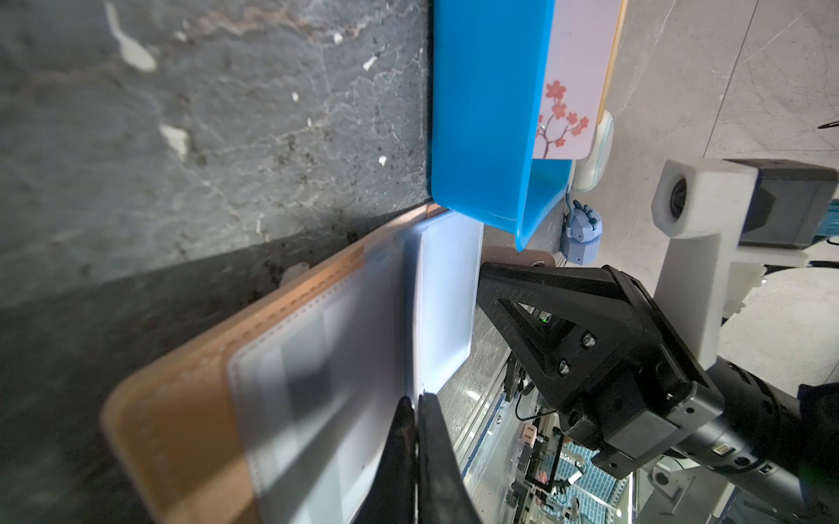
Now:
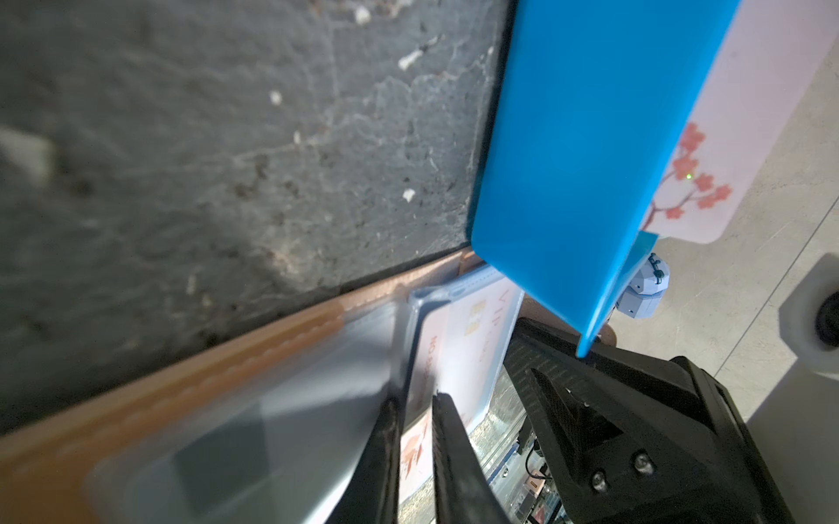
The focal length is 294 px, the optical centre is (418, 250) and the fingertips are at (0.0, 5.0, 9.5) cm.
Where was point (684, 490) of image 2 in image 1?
[616, 346]
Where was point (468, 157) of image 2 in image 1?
[418, 129]
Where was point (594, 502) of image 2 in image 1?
[563, 383]
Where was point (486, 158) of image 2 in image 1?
[431, 128]
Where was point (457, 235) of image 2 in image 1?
[421, 192]
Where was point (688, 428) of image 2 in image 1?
[612, 305]
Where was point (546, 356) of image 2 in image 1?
[507, 285]
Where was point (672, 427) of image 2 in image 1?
[601, 306]
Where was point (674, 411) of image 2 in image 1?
[602, 297]
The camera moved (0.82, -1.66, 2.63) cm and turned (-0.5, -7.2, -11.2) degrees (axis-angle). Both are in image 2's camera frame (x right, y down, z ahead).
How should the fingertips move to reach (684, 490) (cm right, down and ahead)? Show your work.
Match in image 1: (616, 346)
Lens distortion: small
Without the rotation = (616, 346) rotated by (0.5, 7.2, 11.2) degrees = (648, 396)
Disparity in y = 396 - 490 = -94 px
Pixels from centre = 396 - 250 = 146 px
Depth = (focal length × move down - pixels from centre × move ahead) / disparity = (294 × (-1.66) - 146 × 2.63) / (-94) = (-488.04 - 383.98) / (-94) = -872.02 / (-94) = 9.3 cm
Right of the camera ≈ 8.5 cm
Down from the camera ≈ 7.1 cm
Offset = (right, down, depth) - fingertips = (8.5, 7.1, 9.3) - (0.0, 5.0, 9.5) = (8.5, 2.1, -0.2) cm
Between the fingers? no
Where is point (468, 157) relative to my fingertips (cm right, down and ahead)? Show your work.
Match in image 1: (418, 129)
Lens distortion: small, but non-square pixels can throw off triangulation
Estimated depth ≈ 7.9 cm
Right of the camera = (x - centre x) × depth / focal length = (468 - 418) × 7.9 / 294 = 1.3 cm
Down from the camera = (y - centre y) × depth / focal length = (157 - 250) × 7.9 / 294 = -2.5 cm
Offset = (right, down, depth) - fingertips = (1.3, -2.5, 7.9) - (0.0, 5.0, 9.5) = (1.3, -7.5, -1.6) cm
Between the fingers? no
